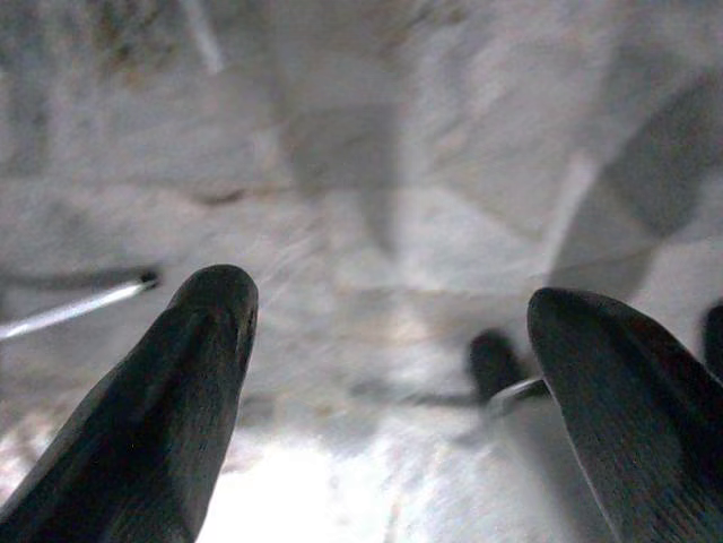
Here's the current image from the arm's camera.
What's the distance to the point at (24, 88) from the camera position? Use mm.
The point at (24, 88) sits about 826 millimetres away.
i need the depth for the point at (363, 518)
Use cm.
63.1 centimetres or so.
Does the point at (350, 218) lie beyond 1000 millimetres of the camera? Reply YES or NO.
NO.
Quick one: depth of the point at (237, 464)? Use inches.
26.1 inches or so.
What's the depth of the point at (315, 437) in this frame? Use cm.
64.5 centimetres.
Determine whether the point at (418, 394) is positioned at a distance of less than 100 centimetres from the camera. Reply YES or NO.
YES.
